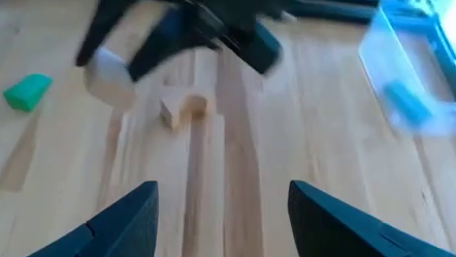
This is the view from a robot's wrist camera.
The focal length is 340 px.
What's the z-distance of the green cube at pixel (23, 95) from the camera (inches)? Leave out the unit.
16.2

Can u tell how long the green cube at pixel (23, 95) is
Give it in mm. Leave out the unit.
61

